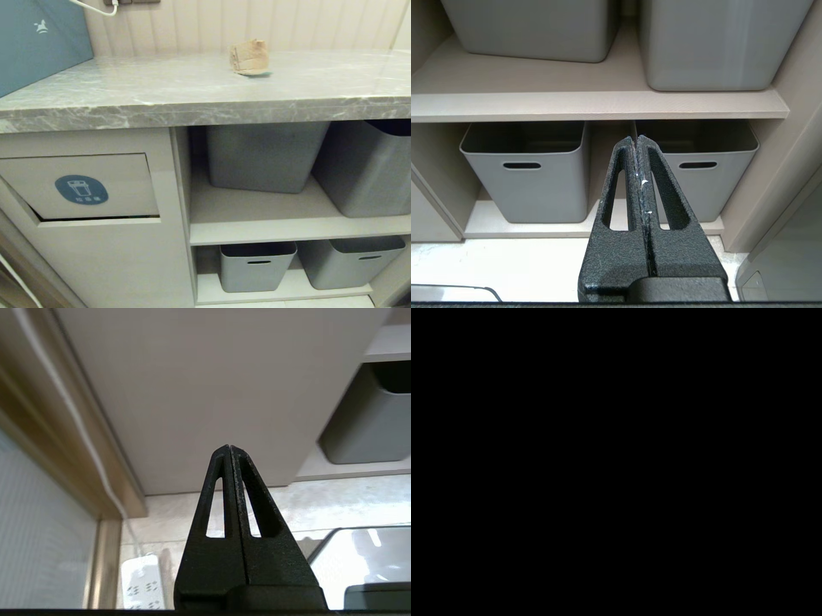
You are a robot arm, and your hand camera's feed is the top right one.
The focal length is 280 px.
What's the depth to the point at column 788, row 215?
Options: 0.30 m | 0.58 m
0.58 m
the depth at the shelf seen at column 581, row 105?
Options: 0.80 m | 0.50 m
0.50 m
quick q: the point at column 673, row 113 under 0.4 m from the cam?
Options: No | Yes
No
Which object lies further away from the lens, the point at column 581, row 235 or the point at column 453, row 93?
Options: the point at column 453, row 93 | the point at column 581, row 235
the point at column 581, row 235
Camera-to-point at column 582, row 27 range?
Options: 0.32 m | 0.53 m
0.53 m
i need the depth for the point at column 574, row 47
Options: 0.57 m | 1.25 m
0.57 m
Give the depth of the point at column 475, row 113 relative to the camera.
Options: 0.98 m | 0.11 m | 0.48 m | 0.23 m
0.48 m
